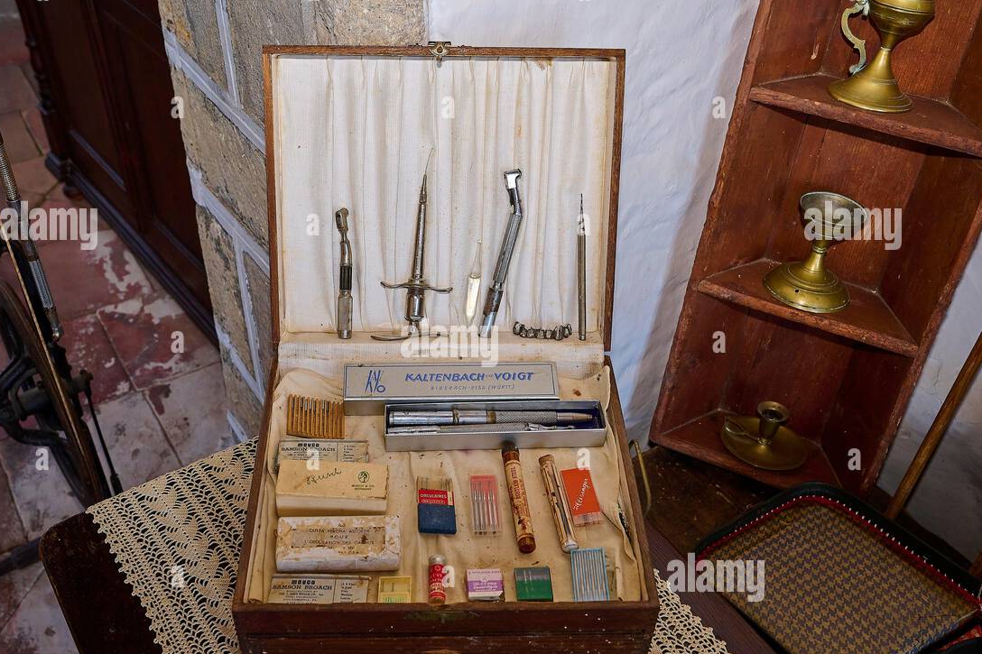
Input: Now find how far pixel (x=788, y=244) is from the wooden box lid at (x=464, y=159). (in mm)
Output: approx. 377 mm
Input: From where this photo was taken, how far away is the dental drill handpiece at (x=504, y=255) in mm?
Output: approx. 987 mm
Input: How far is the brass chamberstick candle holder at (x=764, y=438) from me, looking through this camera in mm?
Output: approx. 1208 mm
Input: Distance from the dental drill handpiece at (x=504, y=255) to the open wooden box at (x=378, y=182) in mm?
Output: approx. 121 mm
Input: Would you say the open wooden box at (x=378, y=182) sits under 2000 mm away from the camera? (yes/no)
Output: yes
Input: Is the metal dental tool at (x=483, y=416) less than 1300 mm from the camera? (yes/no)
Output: yes
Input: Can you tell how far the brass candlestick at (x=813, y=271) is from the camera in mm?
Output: approx. 1108 mm
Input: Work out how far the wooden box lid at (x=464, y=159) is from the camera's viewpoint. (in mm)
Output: approx. 975 mm
